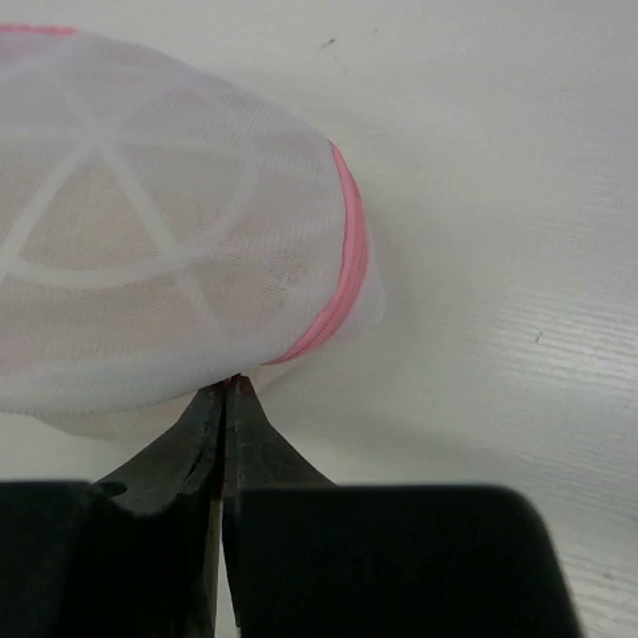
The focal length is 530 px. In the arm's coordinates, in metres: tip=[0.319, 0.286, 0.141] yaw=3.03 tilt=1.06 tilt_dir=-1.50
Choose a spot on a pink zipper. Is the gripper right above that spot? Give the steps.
Pink zipper: pixel (332, 315)
Going straight down, the gripper lands at: (313, 395)
Offset right in the image: about 0.028 m
Offset up in the image: about 0.020 m
Image right, in the arm's axes = (cos(yaw), sin(yaw)) = (cos(3.03), sin(3.03)) = (-0.994, 0.111)
Image up, in the arm's axes = (-sin(yaw), cos(yaw)) = (-0.111, -0.994)
Move = offset right * image right + offset up * image up = 0.028 * (-0.994, 0.111) + 0.020 * (-0.111, -0.994) = (-0.030, -0.017) m
Goal = tip + move = (0.319, 0.286) + (-0.030, -0.017) = (0.289, 0.269) m
Length of the move = sqrt((-0.030)^2 + (-0.017)^2) = 0.034 m
Lined up (within 0.02 m)? 0.034 >= 0.02, so no
